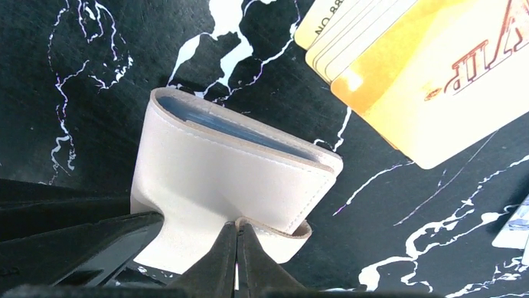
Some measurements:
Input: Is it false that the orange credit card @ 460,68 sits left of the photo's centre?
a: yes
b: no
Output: a
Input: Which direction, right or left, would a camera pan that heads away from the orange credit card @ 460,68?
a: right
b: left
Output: b
